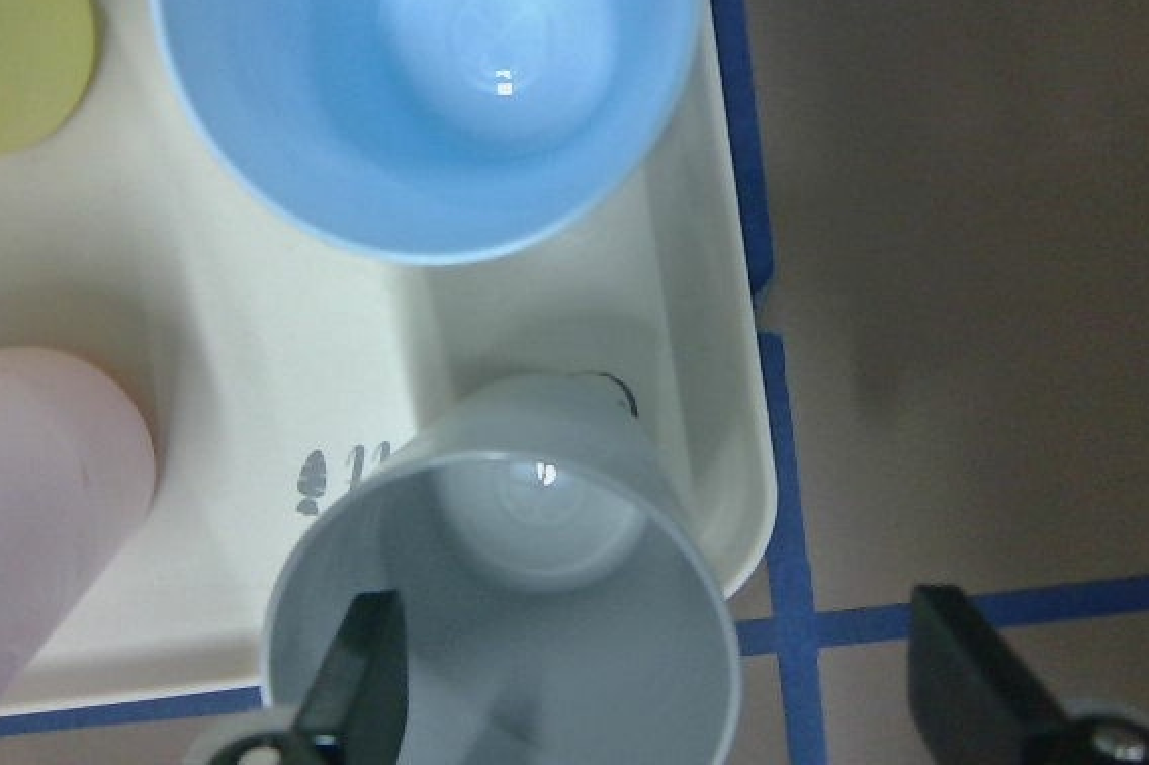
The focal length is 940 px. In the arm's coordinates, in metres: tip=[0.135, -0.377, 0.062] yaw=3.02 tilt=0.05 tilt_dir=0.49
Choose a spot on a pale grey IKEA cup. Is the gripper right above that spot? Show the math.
Pale grey IKEA cup: at (571, 634)
Where the gripper would land: (643, 480)
Gap right in the picture ≈ -0.017 m
Gap up in the picture ≈ -0.025 m
Picture right, in the arm's axes = (cos(yaw), sin(yaw)) = (cos(3.02), sin(3.02)) = (-0.993, 0.121)
Picture up, in the arm's axes = (-sin(yaw), cos(yaw)) = (-0.121, -0.993)
Move = gap right × picture right + gap up × picture up = -0.017 × (-0.993, 0.121) + (-0.025) × (-0.121, -0.993) = (0.020, 0.023) m
New position = tip + move = (0.135, -0.377) + (0.020, 0.023) = (0.155, -0.354) m
Distance to move = √(0.020² + 0.023²) = 0.030 m
Lined up (within 0.02 m)? 0.030 ≥ 0.02, so no
